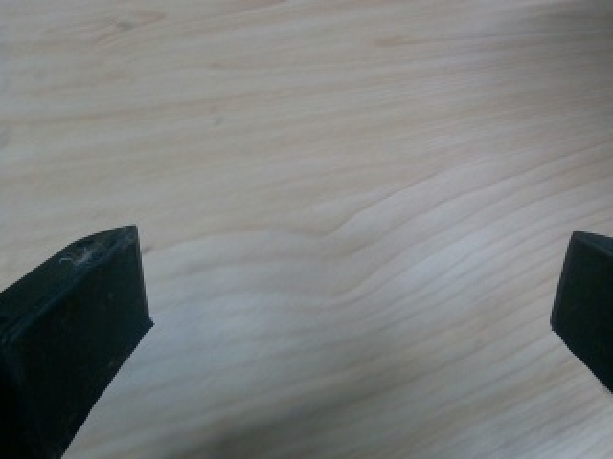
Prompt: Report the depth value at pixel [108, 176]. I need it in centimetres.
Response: Estimated at 17.0 cm.

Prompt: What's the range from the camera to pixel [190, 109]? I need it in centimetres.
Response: Depth: 19.3 cm.

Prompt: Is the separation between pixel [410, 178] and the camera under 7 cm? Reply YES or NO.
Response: NO

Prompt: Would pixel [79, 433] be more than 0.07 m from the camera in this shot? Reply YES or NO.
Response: YES

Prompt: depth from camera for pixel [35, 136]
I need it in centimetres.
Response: Pixel [35, 136] sits about 18.0 cm away.

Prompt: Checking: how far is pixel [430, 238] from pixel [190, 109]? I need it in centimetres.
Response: My estimate is 12.2 cm.

